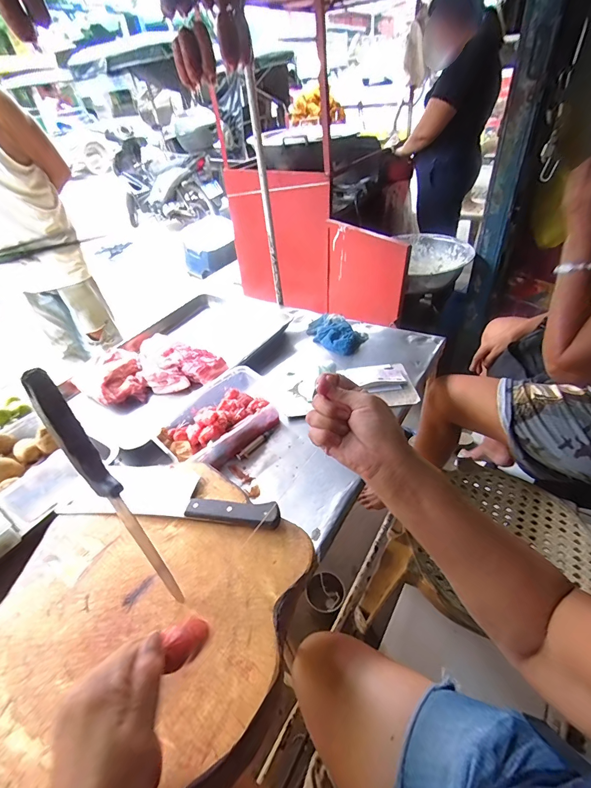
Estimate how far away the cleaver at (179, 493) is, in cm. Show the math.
Opposite edges: (60, 501), (281, 515)
Physical span ≈ 34.2 cm
Apparent span = √((281 − 60)² + (515 − 501)²) = 221 px
Focal length ≈ 370 px
Distance from the camera = focal length × physical span ÷ apparent span = 370 × 34.2 ÷ 221 = 57.3 cm
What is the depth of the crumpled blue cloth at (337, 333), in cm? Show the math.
Opposite edges: (313, 320), (356, 351)
Physical span ≈ 15.1 cm
Apparent span = √((356 − 313)² + (351 − 320)²) = 53 px
Distance from the camera = focal length × physical span ÷ apparent span = 370 × 15.1 ÷ 53 = 105.4 cm
